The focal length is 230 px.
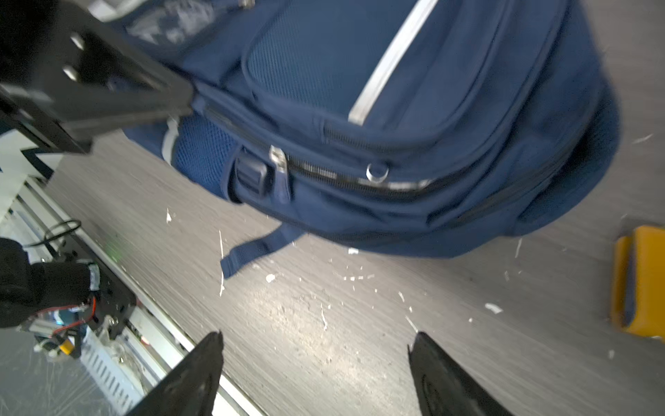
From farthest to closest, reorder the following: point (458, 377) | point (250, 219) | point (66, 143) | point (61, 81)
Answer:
point (250, 219) > point (66, 143) > point (61, 81) > point (458, 377)

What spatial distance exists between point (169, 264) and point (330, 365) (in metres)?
0.26

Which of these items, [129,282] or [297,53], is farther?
[129,282]

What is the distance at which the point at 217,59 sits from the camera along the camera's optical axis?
184 millimetres

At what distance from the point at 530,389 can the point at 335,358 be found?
0.17m

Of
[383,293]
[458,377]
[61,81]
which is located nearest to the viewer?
[458,377]

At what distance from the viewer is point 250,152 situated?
0.18m

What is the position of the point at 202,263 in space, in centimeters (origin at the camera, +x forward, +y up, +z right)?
(32.1, -7.1, -16.3)

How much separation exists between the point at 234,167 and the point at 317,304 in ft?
0.54

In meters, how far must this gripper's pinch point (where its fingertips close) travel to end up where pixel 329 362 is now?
0.18

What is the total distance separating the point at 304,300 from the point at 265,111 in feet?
0.63

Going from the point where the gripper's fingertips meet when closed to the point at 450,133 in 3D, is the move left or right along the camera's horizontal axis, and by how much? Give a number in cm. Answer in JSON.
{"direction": "right", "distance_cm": 8.0}

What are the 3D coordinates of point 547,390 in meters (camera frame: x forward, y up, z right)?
(0.190, -0.139, 0.185)

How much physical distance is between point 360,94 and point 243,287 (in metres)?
0.25

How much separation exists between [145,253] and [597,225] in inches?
20.95

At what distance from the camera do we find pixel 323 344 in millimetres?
252

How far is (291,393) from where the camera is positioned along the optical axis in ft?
0.83

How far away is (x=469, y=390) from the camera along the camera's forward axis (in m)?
0.07

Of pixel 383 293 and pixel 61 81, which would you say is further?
pixel 383 293

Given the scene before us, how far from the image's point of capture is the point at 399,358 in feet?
0.74

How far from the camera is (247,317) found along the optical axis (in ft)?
0.94

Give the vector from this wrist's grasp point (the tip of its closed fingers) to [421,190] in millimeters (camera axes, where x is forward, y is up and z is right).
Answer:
(54, 61, 65)

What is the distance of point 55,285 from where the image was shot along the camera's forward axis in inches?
12.23

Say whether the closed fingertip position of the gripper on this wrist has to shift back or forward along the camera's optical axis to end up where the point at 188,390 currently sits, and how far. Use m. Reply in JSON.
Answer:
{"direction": "back", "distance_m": 0.024}

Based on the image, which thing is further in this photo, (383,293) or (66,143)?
(383,293)

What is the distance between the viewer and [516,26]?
0.492ft

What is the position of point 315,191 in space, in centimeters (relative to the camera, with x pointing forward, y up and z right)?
(16.8, 1.1, -0.5)
